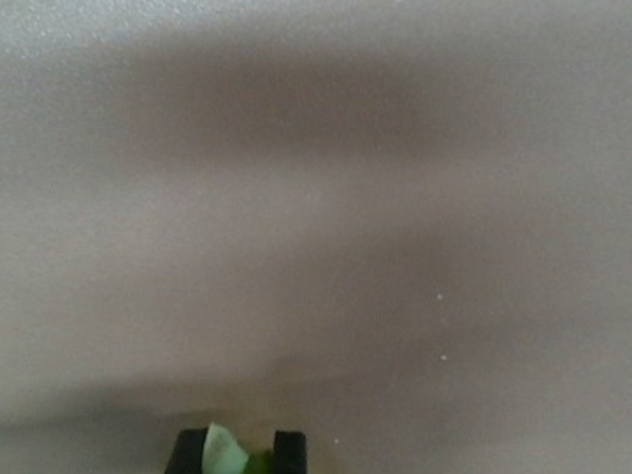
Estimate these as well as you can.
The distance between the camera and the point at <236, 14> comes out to 0.15 m.
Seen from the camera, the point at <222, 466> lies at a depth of 0.15 m.
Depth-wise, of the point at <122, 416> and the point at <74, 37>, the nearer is the point at <74, 37>.
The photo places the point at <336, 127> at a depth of 0.16 m.
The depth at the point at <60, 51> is 0.15 m.
